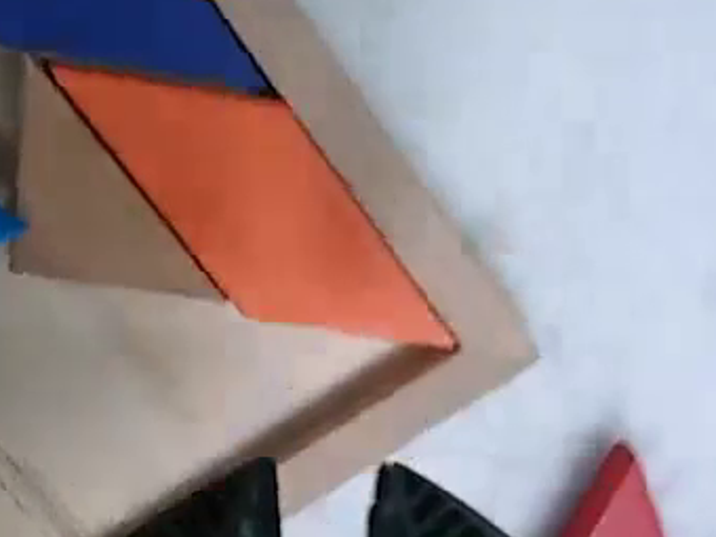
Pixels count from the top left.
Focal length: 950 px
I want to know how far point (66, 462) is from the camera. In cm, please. approx. 16.3 centimeters
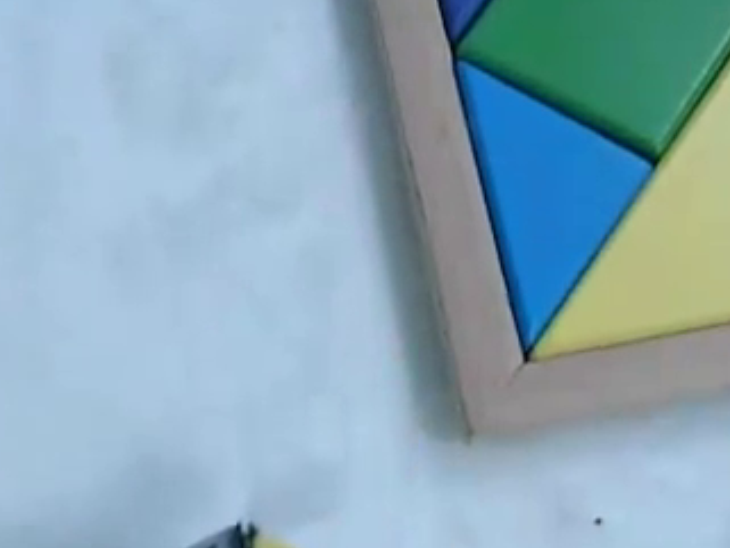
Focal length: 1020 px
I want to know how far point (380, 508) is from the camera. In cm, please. approx. 14.6 centimeters
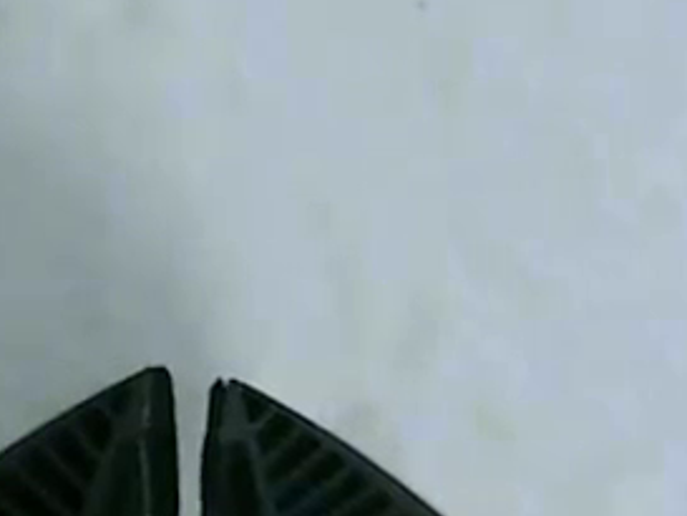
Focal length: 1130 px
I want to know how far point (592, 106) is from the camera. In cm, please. approx. 12.6 centimeters
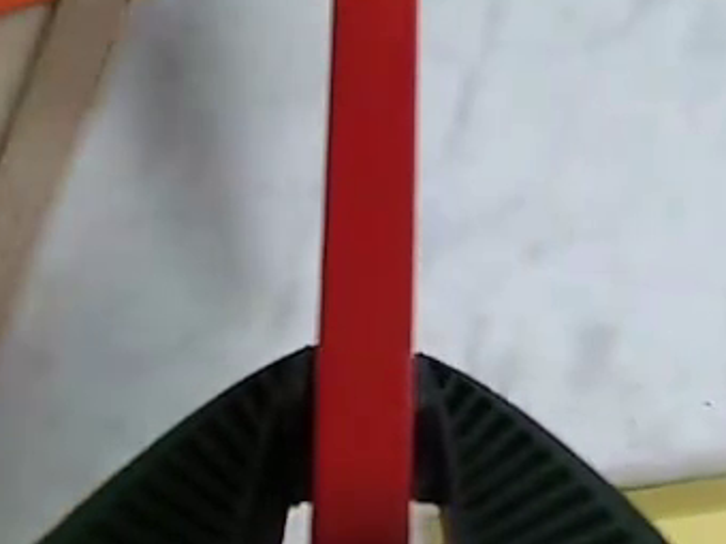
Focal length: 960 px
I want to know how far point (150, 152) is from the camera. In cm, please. approx. 15.8 centimeters
